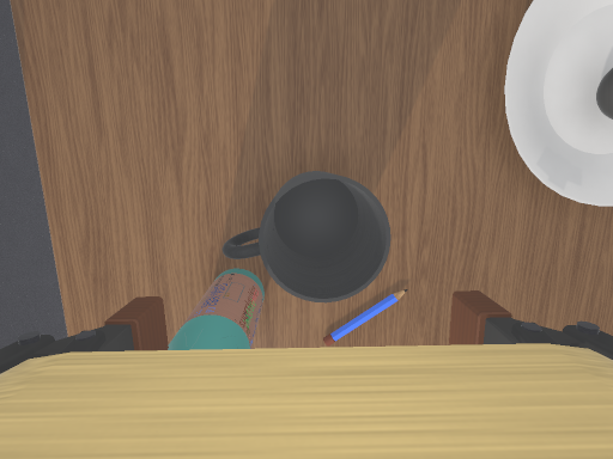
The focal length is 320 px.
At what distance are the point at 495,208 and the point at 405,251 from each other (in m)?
0.100

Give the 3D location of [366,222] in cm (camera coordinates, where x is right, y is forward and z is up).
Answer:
(5.3, 27.7, 0.6)

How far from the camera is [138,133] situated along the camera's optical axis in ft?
0.978

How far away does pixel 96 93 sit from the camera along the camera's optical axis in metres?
0.290

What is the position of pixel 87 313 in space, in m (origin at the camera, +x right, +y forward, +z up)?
(-0.230, 0.333, -0.089)

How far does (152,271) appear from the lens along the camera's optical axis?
32.6 cm

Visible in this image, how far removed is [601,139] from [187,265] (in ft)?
1.408

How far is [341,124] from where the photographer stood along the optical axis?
302 mm

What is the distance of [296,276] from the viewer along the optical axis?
0.254 m

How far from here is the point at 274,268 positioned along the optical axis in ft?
0.753

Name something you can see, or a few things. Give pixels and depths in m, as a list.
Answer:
- pencil [363,318]: 0.333 m
- mug [319,238]: 0.320 m

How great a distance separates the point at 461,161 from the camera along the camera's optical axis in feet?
1.024

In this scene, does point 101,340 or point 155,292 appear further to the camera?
point 155,292

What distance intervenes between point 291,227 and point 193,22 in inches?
8.06

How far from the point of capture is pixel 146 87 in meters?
0.290

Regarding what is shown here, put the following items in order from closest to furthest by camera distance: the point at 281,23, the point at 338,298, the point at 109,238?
the point at 338,298 < the point at 281,23 < the point at 109,238

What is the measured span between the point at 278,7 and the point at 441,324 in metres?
0.354

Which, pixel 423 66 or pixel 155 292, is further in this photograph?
pixel 155 292
